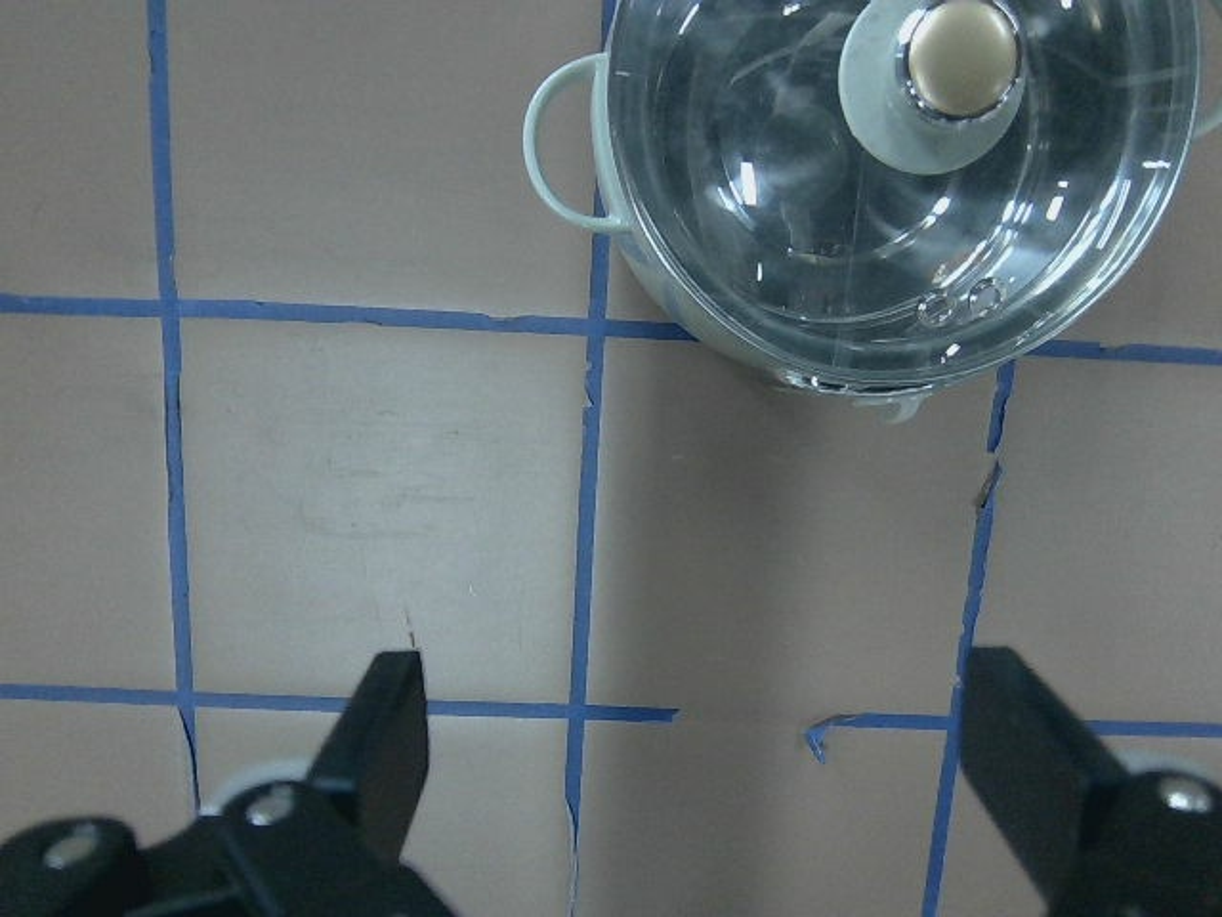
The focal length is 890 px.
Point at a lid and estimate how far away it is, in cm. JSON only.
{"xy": [860, 228], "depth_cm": 45.1}
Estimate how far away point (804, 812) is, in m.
0.571
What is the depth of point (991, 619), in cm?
54.9
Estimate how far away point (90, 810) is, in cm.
55.6
